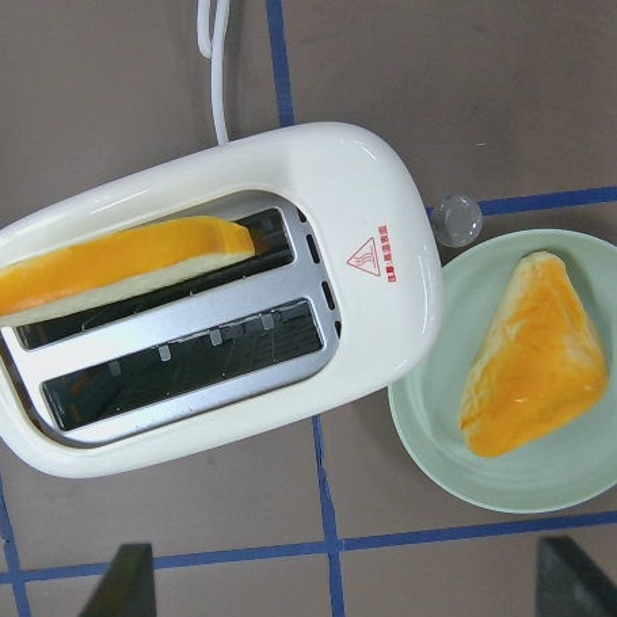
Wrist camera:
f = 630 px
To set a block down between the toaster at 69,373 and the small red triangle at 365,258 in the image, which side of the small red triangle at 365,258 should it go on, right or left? Left
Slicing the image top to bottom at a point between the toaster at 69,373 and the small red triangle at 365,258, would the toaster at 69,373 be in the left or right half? Left
